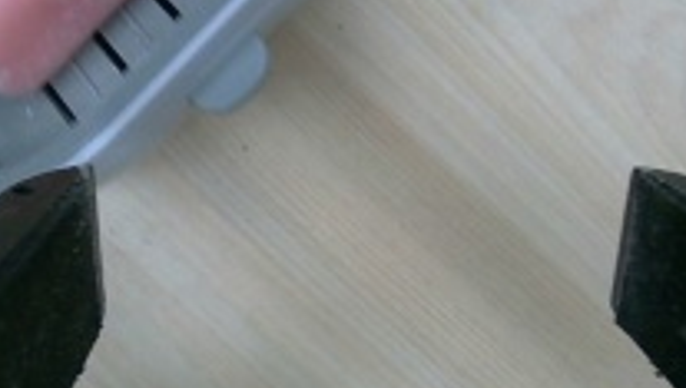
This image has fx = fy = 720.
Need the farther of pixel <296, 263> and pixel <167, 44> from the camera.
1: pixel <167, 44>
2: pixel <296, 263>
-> 2: pixel <296, 263>
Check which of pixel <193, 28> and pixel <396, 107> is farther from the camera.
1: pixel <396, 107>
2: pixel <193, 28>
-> 1: pixel <396, 107>
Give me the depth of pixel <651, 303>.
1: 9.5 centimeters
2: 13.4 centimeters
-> 1: 9.5 centimeters
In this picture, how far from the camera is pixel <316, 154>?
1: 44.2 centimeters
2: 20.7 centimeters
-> 2: 20.7 centimeters
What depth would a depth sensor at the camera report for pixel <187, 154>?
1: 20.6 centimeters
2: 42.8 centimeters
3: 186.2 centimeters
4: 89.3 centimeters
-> 1: 20.6 centimeters
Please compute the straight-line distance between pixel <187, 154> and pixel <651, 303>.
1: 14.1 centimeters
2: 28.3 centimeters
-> 1: 14.1 centimeters
